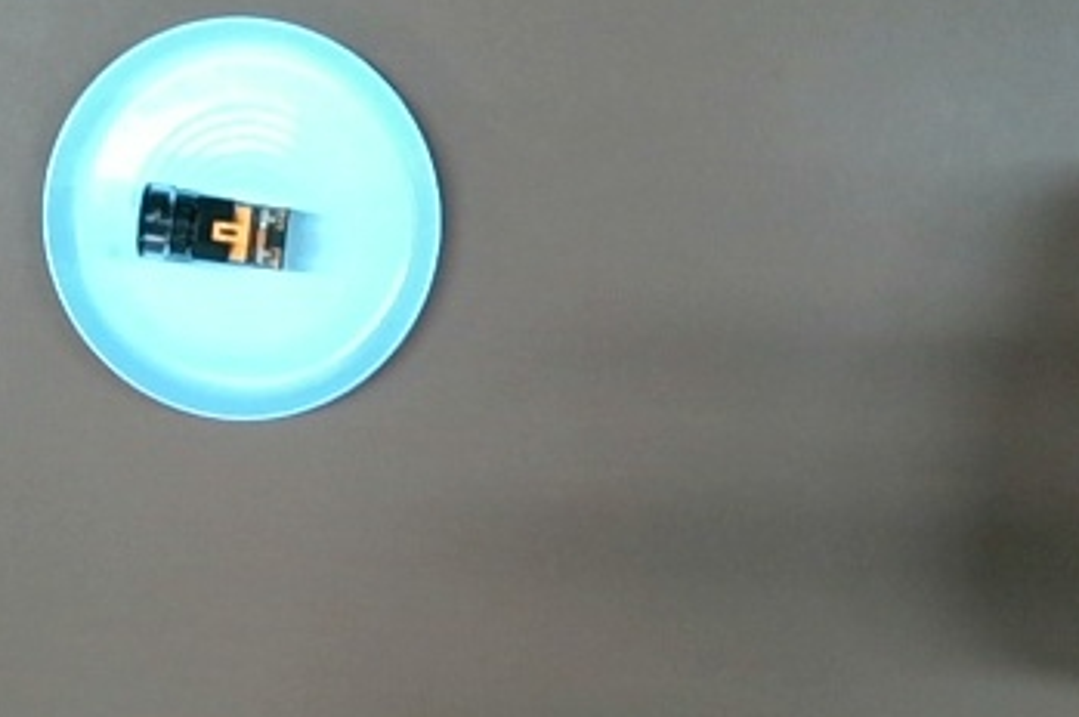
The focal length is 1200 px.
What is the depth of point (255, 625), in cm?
60.9
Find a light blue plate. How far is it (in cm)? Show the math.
Position in the image: (233, 109)
Edges: (242, 20), (242, 418)
Size in the image = 418 - 20 = 398 px
True size ≈ 18.5 cm
Depth = focal length × true size / size in the image = 1200 × 18.5 / 398 = 55.8 cm
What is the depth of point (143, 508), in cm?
60.0
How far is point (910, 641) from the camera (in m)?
0.60
